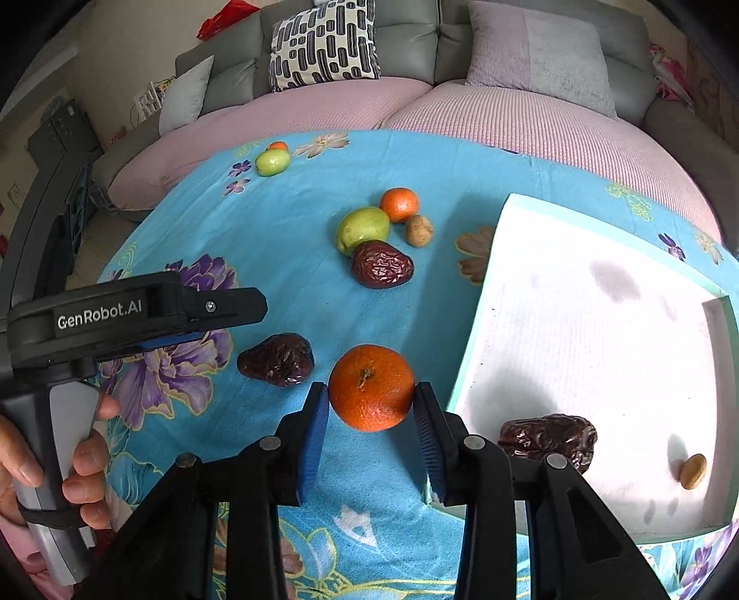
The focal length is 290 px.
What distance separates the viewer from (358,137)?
352 millimetres

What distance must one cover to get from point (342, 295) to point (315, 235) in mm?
80

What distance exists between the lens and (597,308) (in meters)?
0.162

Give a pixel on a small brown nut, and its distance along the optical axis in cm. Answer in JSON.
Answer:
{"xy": [418, 230], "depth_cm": 21.4}

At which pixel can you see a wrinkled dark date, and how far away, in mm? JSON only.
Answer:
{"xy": [277, 359], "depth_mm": 163}

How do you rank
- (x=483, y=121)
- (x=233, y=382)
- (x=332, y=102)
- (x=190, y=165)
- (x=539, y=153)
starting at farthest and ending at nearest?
(x=190, y=165)
(x=332, y=102)
(x=483, y=121)
(x=539, y=153)
(x=233, y=382)

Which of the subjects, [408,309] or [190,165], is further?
[190,165]

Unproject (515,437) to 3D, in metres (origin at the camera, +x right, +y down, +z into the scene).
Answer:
(0.073, 0.060, 0.118)

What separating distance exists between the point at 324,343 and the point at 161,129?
170.4cm

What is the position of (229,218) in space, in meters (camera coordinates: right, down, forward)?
(-0.168, -0.121, 0.300)

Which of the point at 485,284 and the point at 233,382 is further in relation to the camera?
the point at 233,382

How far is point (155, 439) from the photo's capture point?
0.164 metres

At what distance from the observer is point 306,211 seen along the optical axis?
27.7 centimetres

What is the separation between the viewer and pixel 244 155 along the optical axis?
39.6 cm

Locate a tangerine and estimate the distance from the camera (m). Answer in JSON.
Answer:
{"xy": [372, 386], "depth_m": 0.109}

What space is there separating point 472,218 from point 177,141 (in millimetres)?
1142

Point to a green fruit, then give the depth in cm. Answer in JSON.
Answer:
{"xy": [273, 162], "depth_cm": 32.7}

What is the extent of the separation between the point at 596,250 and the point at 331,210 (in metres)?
0.259

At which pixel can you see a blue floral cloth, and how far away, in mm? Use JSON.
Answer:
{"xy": [287, 258], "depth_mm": 242}

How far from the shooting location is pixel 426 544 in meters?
0.113

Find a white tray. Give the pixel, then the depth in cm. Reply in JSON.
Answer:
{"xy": [595, 350], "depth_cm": 14.7}

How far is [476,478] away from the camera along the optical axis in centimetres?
6.2

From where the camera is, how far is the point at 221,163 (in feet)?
1.318
